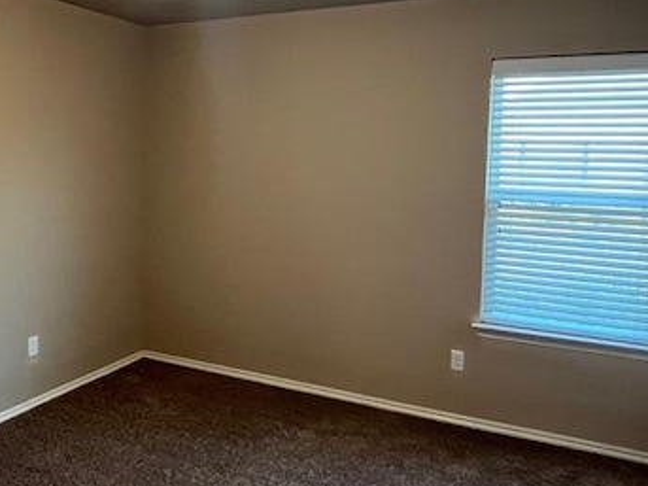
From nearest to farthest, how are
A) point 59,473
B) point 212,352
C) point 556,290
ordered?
point 59,473, point 556,290, point 212,352

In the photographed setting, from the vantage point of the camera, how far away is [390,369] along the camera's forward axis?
402cm

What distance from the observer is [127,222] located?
4.44m

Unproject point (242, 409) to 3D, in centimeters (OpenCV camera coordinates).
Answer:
(-49, 97, 391)

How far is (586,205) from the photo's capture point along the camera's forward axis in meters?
3.49

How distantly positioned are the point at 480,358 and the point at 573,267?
70 cm

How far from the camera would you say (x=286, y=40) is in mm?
4000

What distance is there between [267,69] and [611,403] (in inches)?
105

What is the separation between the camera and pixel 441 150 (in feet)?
12.2

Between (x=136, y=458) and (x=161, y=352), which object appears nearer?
(x=136, y=458)

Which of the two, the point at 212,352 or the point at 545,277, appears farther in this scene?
the point at 212,352

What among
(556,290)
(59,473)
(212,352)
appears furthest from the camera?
(212,352)

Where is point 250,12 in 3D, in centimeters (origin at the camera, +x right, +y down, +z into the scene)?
(-46, -143, 398)

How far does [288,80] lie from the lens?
4.03 meters

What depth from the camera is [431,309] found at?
152 inches

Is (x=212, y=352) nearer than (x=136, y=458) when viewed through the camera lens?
No

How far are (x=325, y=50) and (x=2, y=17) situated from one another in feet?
5.98

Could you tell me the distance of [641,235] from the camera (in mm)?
3421

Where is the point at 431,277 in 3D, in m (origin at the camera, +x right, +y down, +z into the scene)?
(0.59, 0.18, 3.84)

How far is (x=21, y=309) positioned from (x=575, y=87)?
3.20 meters

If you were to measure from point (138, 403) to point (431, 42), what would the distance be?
8.76 feet

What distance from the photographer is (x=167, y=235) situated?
454 centimetres

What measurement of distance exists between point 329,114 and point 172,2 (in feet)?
3.73
